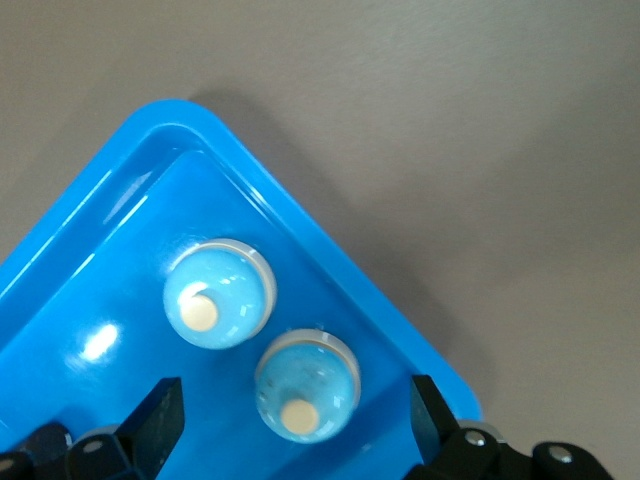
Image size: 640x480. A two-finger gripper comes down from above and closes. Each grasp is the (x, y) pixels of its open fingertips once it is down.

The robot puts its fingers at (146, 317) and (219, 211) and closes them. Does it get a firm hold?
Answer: No

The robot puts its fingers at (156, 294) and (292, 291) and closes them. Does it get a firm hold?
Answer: Yes

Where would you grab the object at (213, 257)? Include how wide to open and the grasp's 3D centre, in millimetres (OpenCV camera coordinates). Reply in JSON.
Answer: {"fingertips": [[176, 242], [274, 342]], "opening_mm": 82, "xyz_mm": [-57, 30, 228]}

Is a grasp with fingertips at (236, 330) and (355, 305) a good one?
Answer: No

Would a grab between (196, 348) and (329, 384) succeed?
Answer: No

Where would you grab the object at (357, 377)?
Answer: [[243, 359], [378, 392]]

